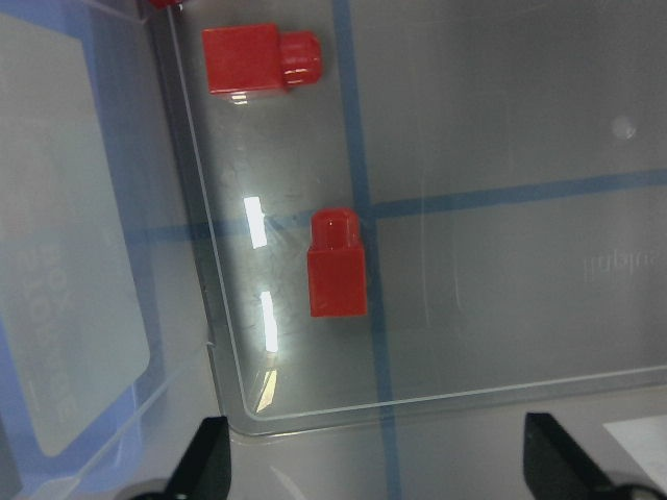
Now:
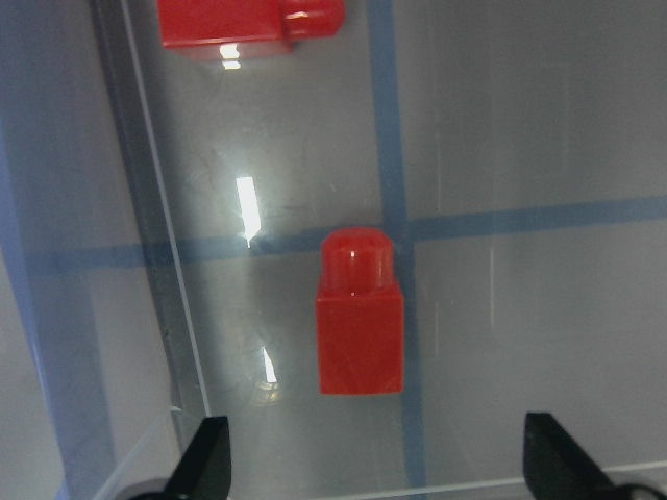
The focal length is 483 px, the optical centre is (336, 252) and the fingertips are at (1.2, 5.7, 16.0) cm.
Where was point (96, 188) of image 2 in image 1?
[161, 185]
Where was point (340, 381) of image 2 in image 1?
[324, 306]
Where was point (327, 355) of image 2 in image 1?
[315, 290]
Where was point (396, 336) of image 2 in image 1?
[360, 276]
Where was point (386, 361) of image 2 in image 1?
[354, 293]
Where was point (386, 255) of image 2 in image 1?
[352, 223]
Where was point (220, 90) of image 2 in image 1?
[242, 118]
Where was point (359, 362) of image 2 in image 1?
[337, 294]
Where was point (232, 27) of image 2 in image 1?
[251, 81]
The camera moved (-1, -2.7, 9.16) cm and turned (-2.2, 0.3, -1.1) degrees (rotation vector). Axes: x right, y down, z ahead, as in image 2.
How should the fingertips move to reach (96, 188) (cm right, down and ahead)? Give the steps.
Same point in image 1: (161, 185)
Lens distortion: small
Without the rotation = (161, 185) rotated by (2.2, -0.3, 1.1) degrees = (159, 162)
Shift in x = 159 - 96 = 63 px
Pixels from centre = 159 - 336 = -177 px
Depth = (focal length × move right - pixels from centre × move ahead) / shift = (483 × (-1) - (-177) × 9.16) / 63 = (-483 - (-1621.32)) / 63 = 1138.32 / 63 = 18.1 cm
Right of the camera = (x - centre x) × depth / focal length = (96 - 336) × 18.1 / 483 = -9.0 cm
Down from the camera = (y - centre y) × depth / focal length = (188 - 252) × 18.1 / 483 = -2.4 cm
Offset = (right, down, depth) - fingertips = (-9.0, -2.4, 18.1) - (1.2, 5.7, 16.0) = (-10.2, -8.1, 2.1) cm
Between the fingers? no
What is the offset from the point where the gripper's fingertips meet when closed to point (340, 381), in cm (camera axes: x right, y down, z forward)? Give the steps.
Same point in image 1: (324, 306)
Lens distortion: small
Without the rotation = (324, 306) rotated by (2.2, -0.3, 1.1) degrees = (321, 287)
Shift in y = 287 - 381 = -94 px
Pixels from centre = 287 - 252 = 35 px
Depth = (focal length × move down - pixels from centre × move ahead) / shift = (483 × (-2.7) - 35 × 9.16) / (-94) = (-1304.1 - 320.6) / (-94) = -1624.7 / (-94) = 17.3 cm
Right of the camera = (x - centre x) × depth / focal length = (340 - 336) × 17.3 / 483 = 0.1 cm
Down from the camera = (y - centre y) × depth / focal length = (381 - 252) × 17.3 / 483 = 4.6 cm
Offset = (right, down, depth) - fingertips = (0.1, 4.6, 17.3) - (1.2, 5.7, 16.0) = (-1.1, -1.1, 1.3) cm
Between the fingers? maybe
